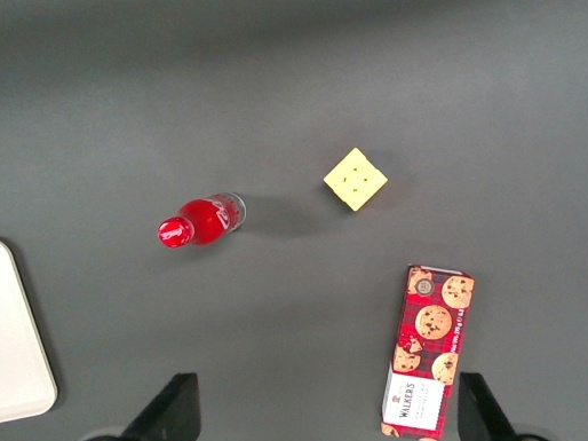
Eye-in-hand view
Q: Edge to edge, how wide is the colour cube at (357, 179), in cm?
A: about 5.6 cm
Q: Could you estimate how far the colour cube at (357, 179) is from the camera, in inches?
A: about 21.4 in
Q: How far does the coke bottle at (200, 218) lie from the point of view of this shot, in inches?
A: about 18.3 in
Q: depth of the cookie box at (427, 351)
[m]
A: about 0.591 m
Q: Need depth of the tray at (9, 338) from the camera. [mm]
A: about 626 mm
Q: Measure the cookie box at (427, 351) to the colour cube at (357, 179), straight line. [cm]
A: about 24.9 cm
